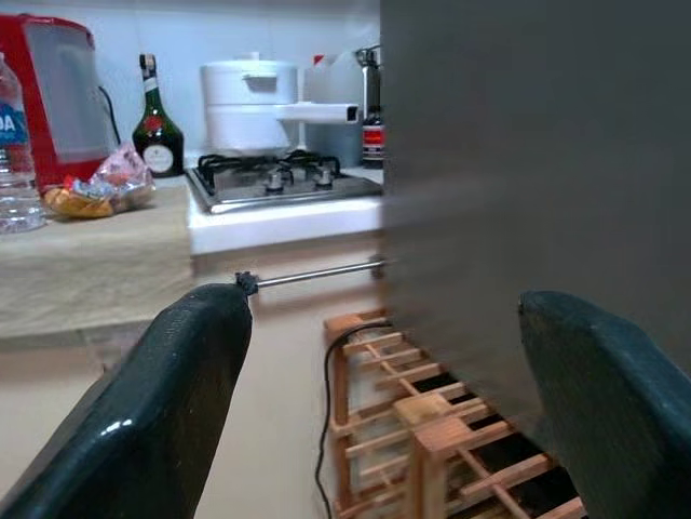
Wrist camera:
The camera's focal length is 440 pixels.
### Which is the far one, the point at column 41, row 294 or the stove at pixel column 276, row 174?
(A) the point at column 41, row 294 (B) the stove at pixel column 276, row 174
B

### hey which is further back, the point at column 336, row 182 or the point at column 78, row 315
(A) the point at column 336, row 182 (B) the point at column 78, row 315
A

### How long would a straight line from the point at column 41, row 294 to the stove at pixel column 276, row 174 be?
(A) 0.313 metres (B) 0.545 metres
A

